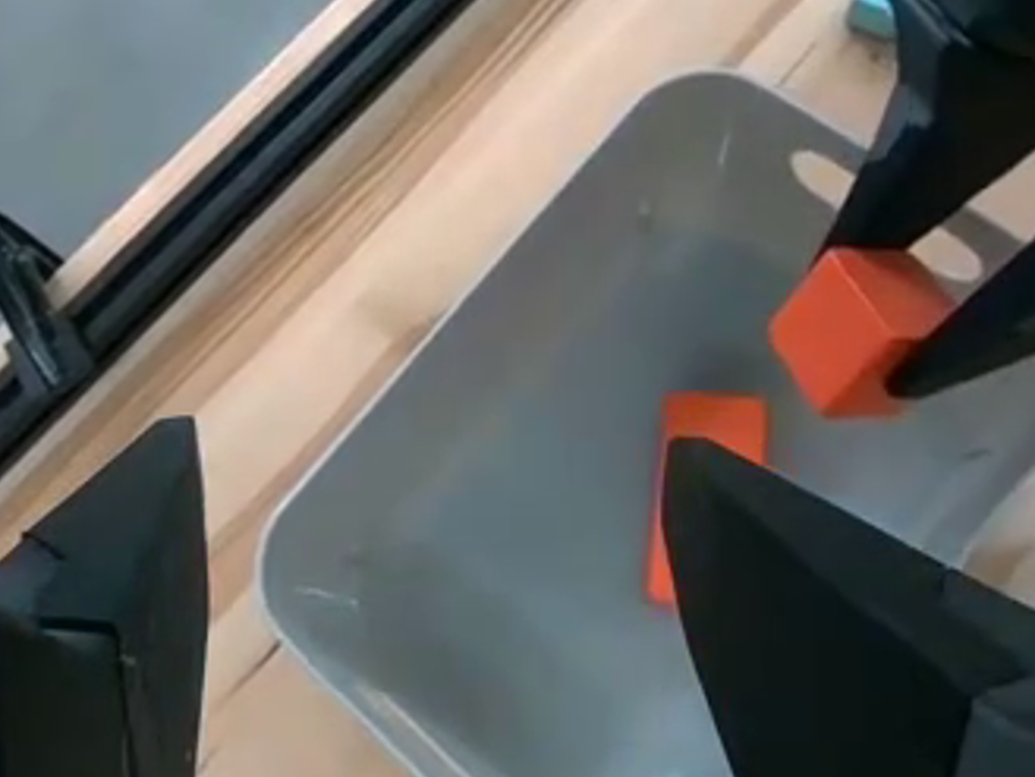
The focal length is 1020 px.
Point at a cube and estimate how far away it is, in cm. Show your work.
Position in the image: (854, 338)
Edges: (795, 296), (905, 356)
Size in the image = √((905 − 795)² + (356 − 296)²) = 125 px
Physical size ≈ 2.8 cm
Distance from the camera = focal length × physical size ÷ size in the image = 1020 × 2.8 ÷ 125 = 22.8 cm
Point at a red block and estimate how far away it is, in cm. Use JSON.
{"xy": [718, 416], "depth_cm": 29.9}
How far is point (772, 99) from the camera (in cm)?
27.6
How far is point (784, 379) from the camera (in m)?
0.328
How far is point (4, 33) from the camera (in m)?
1.558
